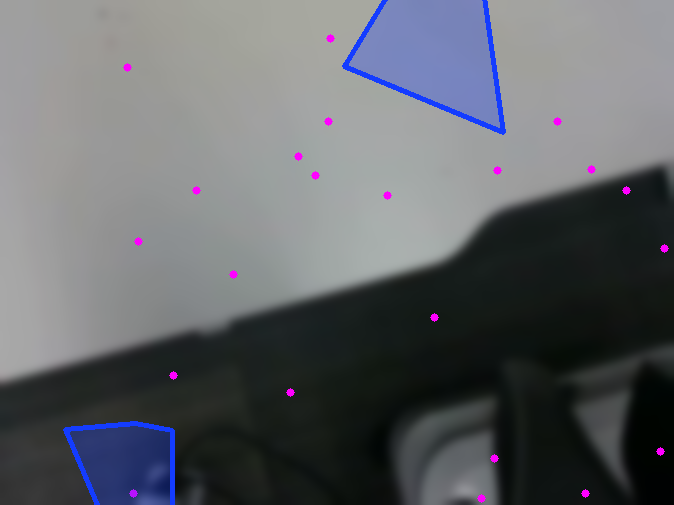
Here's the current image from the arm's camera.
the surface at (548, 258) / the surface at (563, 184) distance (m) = 1.2
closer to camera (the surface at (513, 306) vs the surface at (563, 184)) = surface at (563, 184)
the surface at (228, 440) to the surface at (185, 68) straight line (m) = 1.1
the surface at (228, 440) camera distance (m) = 1.4
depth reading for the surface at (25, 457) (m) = 1.4
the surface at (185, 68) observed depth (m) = 0.5
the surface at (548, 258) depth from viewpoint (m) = 1.6
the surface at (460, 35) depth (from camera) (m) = 0.5
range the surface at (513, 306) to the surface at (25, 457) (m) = 1.1
